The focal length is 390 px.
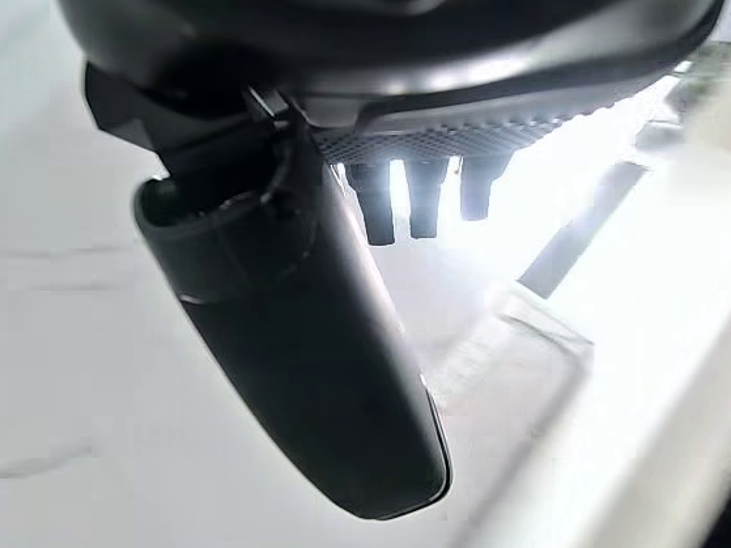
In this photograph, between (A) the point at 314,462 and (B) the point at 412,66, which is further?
(A) the point at 314,462

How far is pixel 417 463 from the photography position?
75 millimetres

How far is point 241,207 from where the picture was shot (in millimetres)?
53

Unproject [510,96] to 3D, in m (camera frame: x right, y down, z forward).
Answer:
(0.019, -0.023, 0.050)

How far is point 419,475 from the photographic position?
0.252 ft

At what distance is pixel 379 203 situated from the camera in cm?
13.6

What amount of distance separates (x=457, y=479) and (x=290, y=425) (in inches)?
27.26

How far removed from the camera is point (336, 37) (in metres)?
0.044

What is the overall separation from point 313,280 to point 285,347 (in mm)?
12

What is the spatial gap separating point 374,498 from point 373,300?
0.140 feet

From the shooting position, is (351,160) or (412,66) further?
(351,160)

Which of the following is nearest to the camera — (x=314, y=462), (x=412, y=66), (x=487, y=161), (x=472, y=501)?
(x=412, y=66)

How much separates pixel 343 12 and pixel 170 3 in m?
0.017

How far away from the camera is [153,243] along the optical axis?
56 millimetres

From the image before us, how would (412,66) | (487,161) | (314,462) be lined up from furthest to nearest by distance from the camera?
(487,161) > (314,462) > (412,66)

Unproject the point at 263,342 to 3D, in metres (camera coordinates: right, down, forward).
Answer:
(-0.016, 0.011, 0.063)

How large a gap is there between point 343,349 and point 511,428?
708mm

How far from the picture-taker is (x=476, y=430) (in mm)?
683

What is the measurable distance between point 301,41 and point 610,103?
0.040 m

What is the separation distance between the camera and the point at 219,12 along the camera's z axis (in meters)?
0.042

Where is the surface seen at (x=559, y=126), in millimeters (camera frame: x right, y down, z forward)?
(33, -25, 66)

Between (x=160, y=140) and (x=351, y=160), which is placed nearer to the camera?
(x=160, y=140)

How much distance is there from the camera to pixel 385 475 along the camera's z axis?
7.2cm
